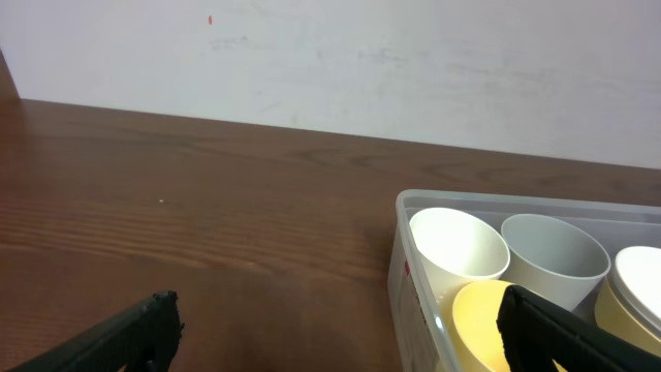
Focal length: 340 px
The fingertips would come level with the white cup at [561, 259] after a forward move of 154 mm.
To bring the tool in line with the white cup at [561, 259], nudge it right.
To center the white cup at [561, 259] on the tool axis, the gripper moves 193 mm to the right and 107 mm down.
